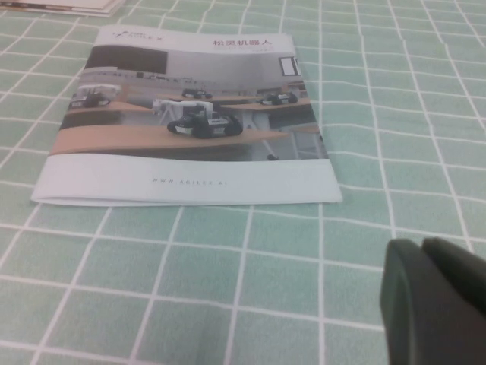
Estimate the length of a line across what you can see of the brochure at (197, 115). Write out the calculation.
Physical span ≈ 21.4 cm
Endpoints: (65, 115), (314, 115)
Apparent span = 314 - 65 = 249 px
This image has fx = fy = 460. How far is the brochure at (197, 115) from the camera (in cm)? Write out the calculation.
Distance from the camera = focal length · physical span / apparent span = 460 · 21.4 / 249 = 39.5 cm
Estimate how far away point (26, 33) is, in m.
0.54
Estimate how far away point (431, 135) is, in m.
0.40
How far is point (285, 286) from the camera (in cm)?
27.1
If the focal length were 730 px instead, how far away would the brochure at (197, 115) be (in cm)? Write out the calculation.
Distance from the camera = focal length · physical span / apparent span = 730 · 21.4 / 249 = 62.7 cm
